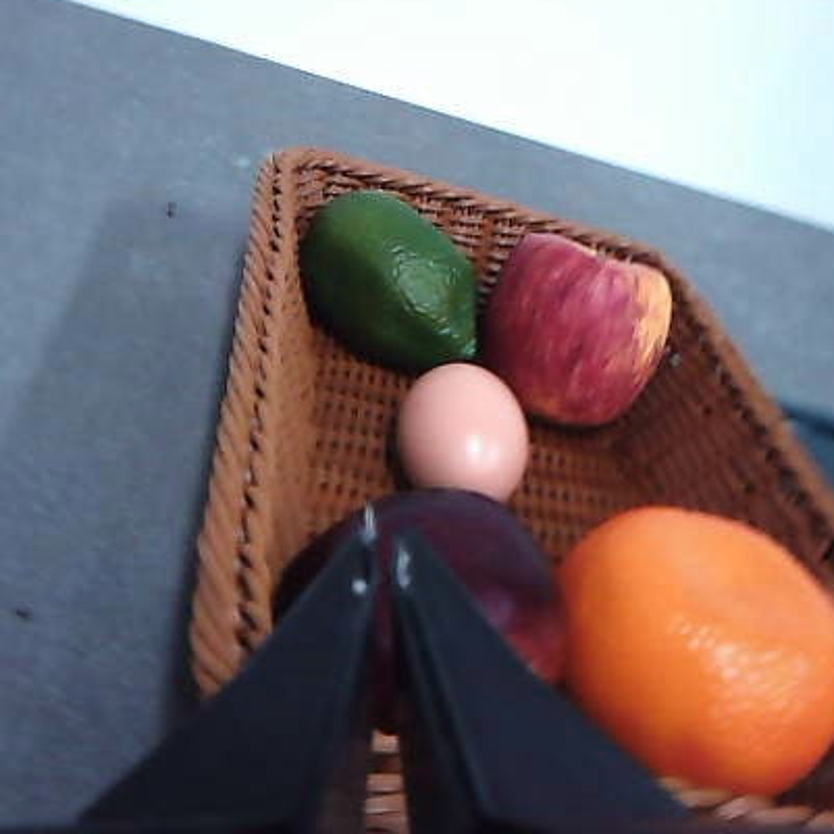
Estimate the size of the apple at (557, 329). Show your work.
Real size ≈ 6.8 cm
Opposite edges: (487, 306), (657, 362)
Size in the image = √((657 − 487)² + (362 − 306)²) = 179 px
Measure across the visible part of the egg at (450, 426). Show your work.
Real size ≈ 4.3 cm
Opposite edges: (398, 417), (527, 439)
Size in the image = √((527 − 398)² + (439 − 417)²) = 131 px
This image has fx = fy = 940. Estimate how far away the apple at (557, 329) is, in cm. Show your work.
Depth = focal length × real size / size in the image = 940 × 6.8 / 179 = 35.7 cm
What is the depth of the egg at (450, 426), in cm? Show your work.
Depth = focal length × real size / size in the image = 940 × 4.3 / 131 = 30.9 cm
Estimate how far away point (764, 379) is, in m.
0.521
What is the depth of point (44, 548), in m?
0.268
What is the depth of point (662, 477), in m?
0.358
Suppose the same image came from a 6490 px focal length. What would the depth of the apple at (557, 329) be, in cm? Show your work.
Depth = focal length × real size / size in the image = 6490 × 6.8 / 179 = 246.5 cm
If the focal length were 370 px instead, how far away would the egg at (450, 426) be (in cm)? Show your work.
Depth = focal length × real size / size in the image = 370 × 4.3 / 131 = 12.1 cm
